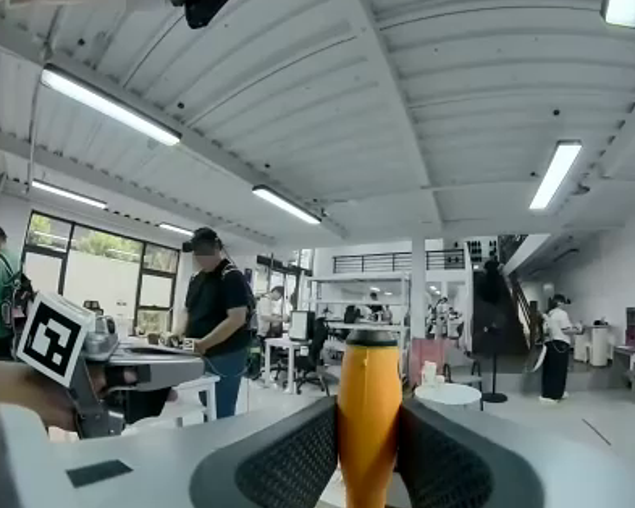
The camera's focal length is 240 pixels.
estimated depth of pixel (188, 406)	4.8ft.
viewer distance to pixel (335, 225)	15.6ft.
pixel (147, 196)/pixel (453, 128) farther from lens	Pixel (147, 196).
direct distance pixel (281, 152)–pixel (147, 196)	9.0ft.
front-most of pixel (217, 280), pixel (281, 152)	Pixel (217, 280).
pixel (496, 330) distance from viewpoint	9.2ft.
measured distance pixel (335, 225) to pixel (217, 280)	10.4ft.
